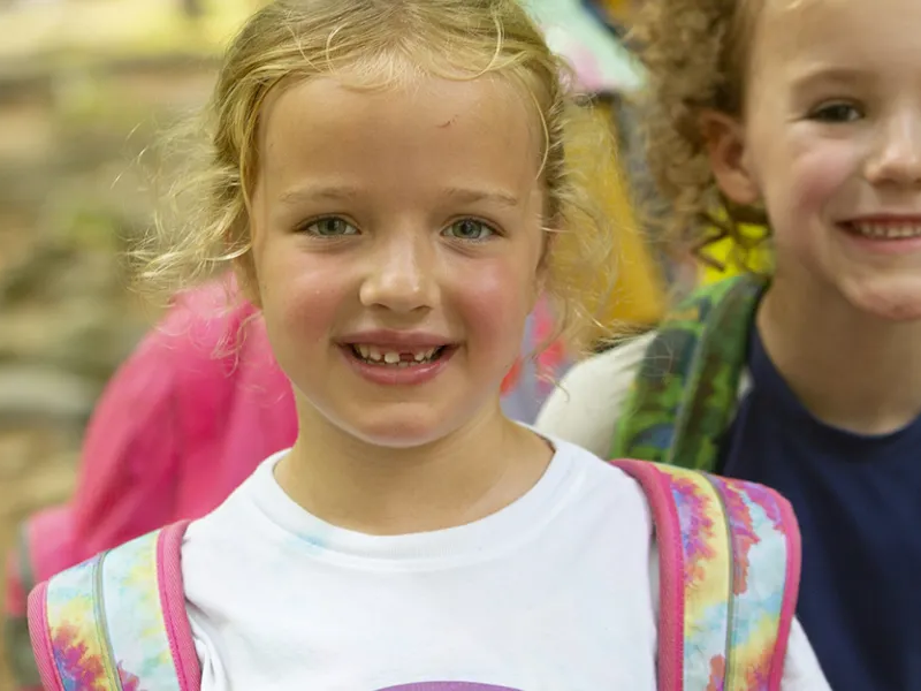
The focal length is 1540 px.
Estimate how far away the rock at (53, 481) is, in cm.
516.4
